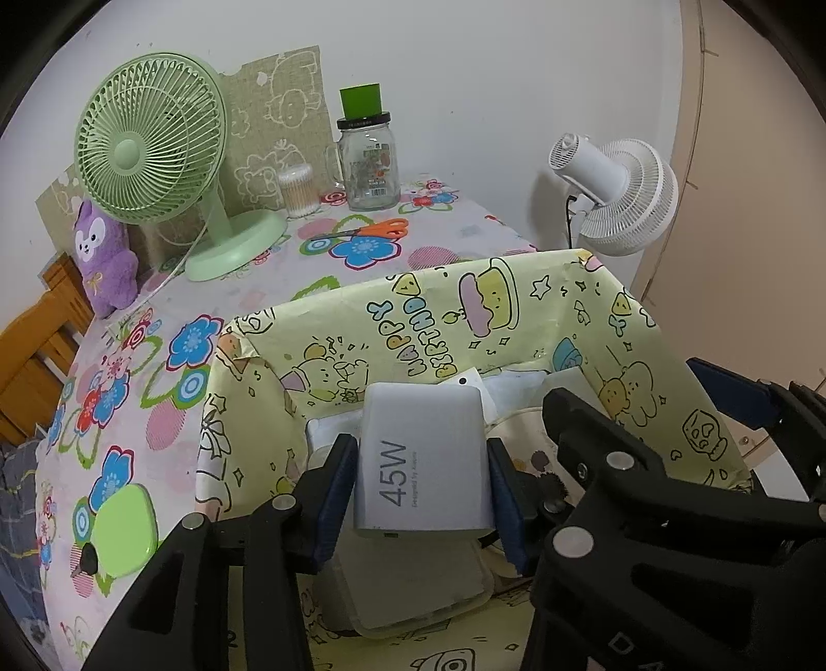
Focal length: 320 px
Direction check: does moving the white charger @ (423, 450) to the yellow cartoon-print basket @ (297, 362) mean going left or right in the image?
Left.

Is the width of the white charger over 20 mm? Return a boolean.
True

If the gripper picked up the yellow cartoon-print basket @ (297, 362), would it bring it closer to the camera or farther from the camera to place it at the white charger?
Closer.

